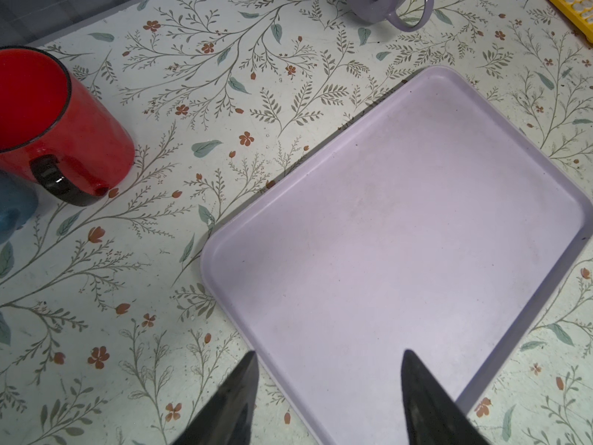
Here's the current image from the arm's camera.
The tray located at (416,241) sits on which side of the fingers, left or right?
=> Right
How far is the glossy red ceramic mug located at (48,133) from where the fingertips are? A rough figure will do.
=> 0.25 m
How far forward, along the gripper's axis, is the tray located at (416,241) from the tips of the jaws? A rough figure will do.
=> 0.17 m
